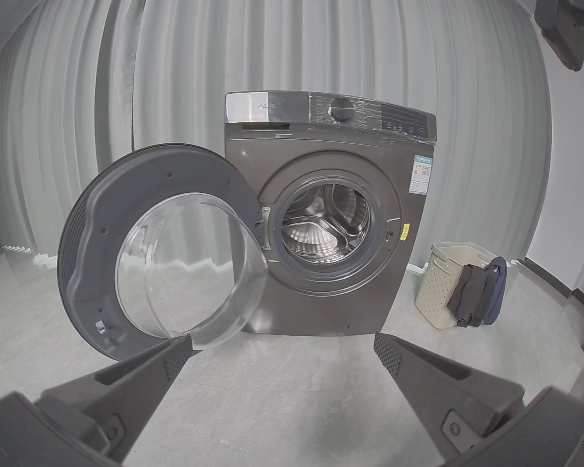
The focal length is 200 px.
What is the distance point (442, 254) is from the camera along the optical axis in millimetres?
746

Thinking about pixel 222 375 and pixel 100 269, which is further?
pixel 222 375

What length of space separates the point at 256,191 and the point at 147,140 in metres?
0.906

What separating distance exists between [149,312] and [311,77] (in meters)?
1.156

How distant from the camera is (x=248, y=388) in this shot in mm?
524

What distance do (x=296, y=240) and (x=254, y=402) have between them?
0.595 m

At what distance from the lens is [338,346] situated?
0.714 m

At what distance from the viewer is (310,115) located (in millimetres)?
444

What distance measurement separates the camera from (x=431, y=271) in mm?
818

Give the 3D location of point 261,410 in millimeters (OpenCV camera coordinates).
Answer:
(-84, 539, 458)

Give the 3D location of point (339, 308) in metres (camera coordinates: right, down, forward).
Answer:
(0.175, 0.273, 0.679)

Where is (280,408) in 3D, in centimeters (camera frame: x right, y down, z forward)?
(-2.6, 53.7, 47.1)

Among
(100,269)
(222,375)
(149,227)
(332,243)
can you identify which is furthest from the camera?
(332,243)

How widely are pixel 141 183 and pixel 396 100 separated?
120.4 cm

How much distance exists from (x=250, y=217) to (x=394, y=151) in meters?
0.422

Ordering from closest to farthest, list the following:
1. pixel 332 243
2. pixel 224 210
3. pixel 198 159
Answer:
1. pixel 198 159
2. pixel 224 210
3. pixel 332 243

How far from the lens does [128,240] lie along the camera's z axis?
0.755ft

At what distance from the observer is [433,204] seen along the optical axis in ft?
3.668

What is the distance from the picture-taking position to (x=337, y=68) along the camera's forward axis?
81.8cm

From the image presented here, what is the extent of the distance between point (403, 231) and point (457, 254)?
657 millimetres

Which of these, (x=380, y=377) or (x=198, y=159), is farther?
(x=380, y=377)

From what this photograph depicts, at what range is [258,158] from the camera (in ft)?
1.604
